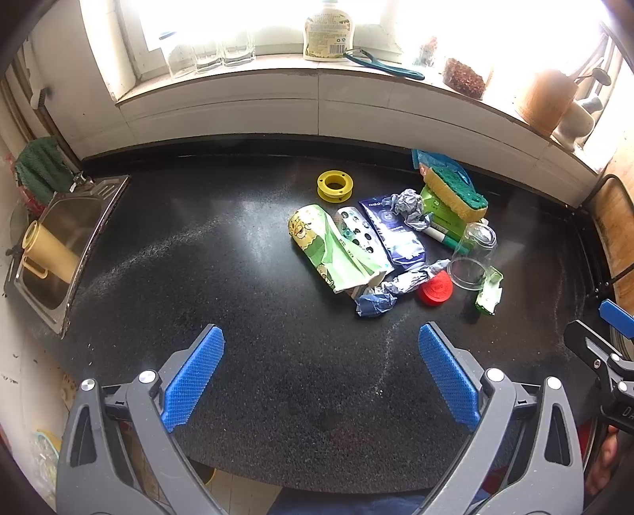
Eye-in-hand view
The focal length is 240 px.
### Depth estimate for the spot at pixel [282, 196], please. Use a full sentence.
The camera sees the spot at pixel [282, 196] at a depth of 37.4 centimeters.

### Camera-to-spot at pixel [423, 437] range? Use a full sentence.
From where the picture was taken, the spot at pixel [423, 437] is about 21.3 centimeters away.

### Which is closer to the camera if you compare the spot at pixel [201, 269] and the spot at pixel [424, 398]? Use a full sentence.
Between the spot at pixel [201, 269] and the spot at pixel [424, 398], the one that comes first in depth is the spot at pixel [424, 398].

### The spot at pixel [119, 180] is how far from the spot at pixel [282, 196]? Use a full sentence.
Between the spot at pixel [282, 196] and the spot at pixel [119, 180], the distance is 41.9 centimeters.

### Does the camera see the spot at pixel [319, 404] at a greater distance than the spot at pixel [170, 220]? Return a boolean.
False

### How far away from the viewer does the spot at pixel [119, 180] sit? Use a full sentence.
The camera sees the spot at pixel [119, 180] at a depth of 40.7 centimeters.

